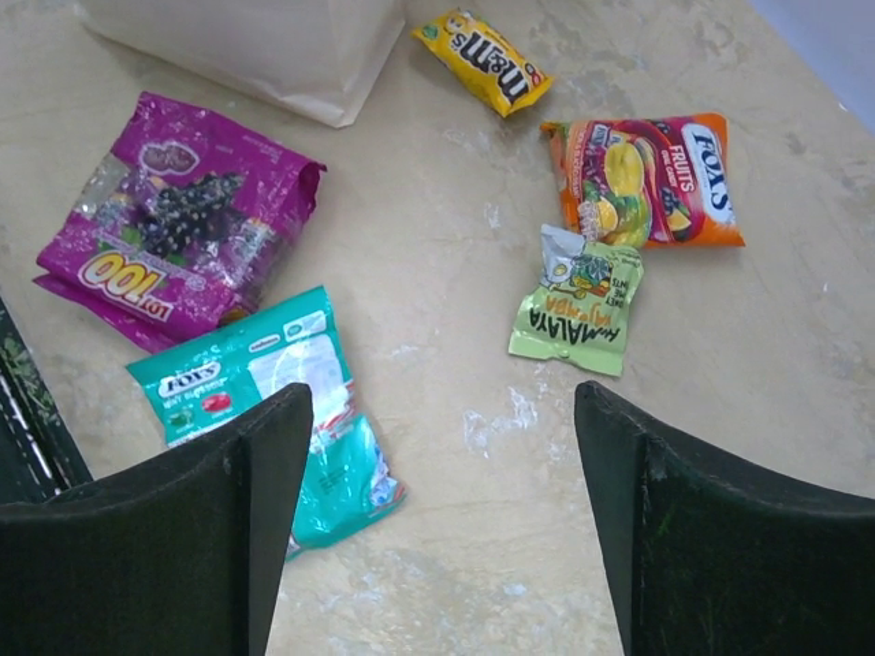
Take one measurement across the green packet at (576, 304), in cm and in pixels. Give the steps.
Real size ≈ 9.0 cm
Edges: (565, 358), (590, 242)
Size in pixels = sqrt((590 - 565)^2 + (358 - 242)^2) = 119 px
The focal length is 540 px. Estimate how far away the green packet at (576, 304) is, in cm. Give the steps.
Depth = focal length * real size / size in pixels = 540 * 9.0 / 119 = 40.8 cm
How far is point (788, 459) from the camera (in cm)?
40.7
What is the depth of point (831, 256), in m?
0.452
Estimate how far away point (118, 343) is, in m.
0.399
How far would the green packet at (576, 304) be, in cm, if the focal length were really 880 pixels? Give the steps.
Depth = focal length * real size / size in pixels = 880 * 9.0 / 119 = 66.6 cm
